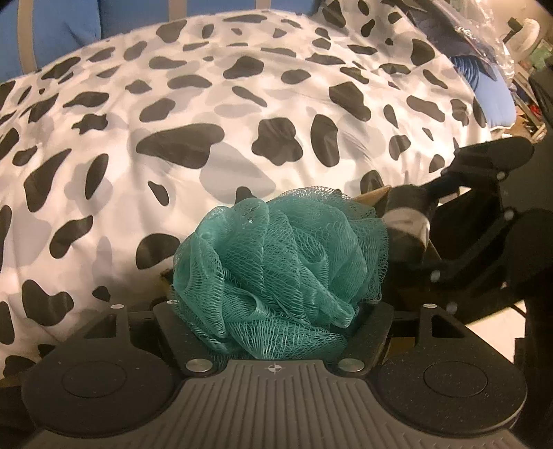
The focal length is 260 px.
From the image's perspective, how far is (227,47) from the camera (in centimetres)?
41.3

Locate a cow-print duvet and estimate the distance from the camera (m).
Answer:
(207, 121), 0.301 m

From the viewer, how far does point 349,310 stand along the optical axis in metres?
0.081

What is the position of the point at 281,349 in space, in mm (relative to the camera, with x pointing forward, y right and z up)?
(77, 2, -39)

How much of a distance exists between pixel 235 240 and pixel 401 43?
65.9cm

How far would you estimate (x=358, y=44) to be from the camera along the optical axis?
1.633 ft

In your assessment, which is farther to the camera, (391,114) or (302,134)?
(391,114)

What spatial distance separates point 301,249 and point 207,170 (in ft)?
0.694

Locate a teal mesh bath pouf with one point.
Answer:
(280, 266)

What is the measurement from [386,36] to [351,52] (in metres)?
0.116

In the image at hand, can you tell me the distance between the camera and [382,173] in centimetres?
33.9

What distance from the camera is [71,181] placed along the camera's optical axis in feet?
0.730

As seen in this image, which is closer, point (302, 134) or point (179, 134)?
point (179, 134)

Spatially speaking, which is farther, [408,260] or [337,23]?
[337,23]

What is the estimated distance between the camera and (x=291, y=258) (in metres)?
0.080

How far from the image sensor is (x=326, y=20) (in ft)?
1.723

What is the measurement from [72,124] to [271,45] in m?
0.409

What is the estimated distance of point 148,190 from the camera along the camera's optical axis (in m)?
0.241

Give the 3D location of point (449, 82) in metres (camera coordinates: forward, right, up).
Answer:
(0.410, 0.398, 0.336)
